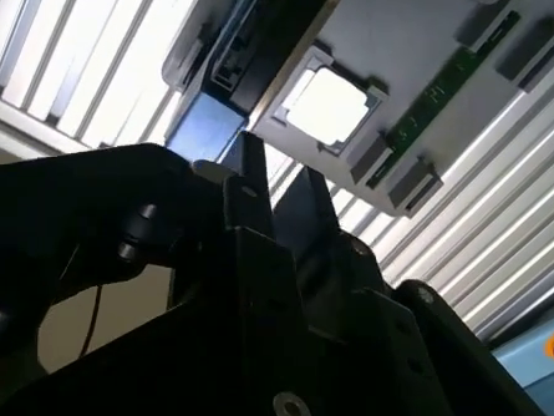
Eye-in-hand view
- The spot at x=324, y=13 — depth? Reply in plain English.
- 0.162 m from the camera.
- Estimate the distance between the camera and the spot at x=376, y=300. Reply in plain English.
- Approximately 0.097 m.
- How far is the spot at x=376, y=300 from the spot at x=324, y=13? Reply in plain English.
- They're about 0.105 m apart.
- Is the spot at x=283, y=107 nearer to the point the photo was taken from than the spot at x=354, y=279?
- nope
